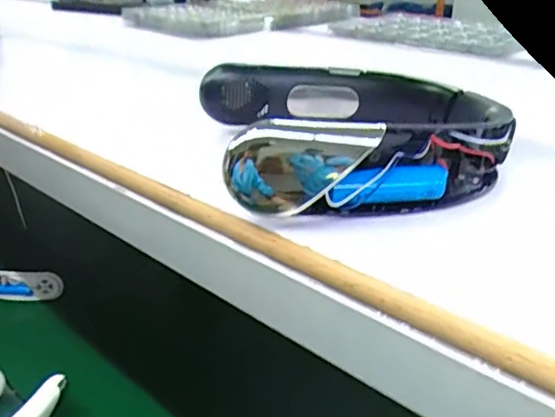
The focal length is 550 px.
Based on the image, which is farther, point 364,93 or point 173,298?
point 173,298

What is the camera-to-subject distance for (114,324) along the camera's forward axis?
105.4 centimetres

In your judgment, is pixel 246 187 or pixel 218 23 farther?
pixel 218 23

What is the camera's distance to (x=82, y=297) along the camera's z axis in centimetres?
102.9

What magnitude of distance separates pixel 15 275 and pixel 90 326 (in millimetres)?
169

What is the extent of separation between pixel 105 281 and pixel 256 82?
683 mm

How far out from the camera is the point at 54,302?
1.051 meters

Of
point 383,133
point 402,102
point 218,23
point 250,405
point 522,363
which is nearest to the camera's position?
point 522,363

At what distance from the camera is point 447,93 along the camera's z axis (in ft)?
1.354

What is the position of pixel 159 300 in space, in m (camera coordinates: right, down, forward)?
(-0.228, 0.176, 1.047)

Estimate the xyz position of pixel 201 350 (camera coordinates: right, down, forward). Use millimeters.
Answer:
(-166, 308, 1184)

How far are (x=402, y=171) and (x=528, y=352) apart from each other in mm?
125

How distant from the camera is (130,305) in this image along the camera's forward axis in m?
1.033

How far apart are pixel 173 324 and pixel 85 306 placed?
0.177 m

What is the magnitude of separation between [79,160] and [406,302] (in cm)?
28.4

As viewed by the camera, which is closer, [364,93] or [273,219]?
[273,219]

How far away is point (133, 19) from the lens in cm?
110.9

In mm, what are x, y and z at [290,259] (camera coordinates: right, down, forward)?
(7, 27, 282)

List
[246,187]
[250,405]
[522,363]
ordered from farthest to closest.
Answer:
[250,405] → [246,187] → [522,363]

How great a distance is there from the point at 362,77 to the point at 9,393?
0.683 metres

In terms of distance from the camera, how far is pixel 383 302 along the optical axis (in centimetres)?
24.6

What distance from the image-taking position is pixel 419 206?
31.4cm

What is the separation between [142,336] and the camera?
110.3 centimetres
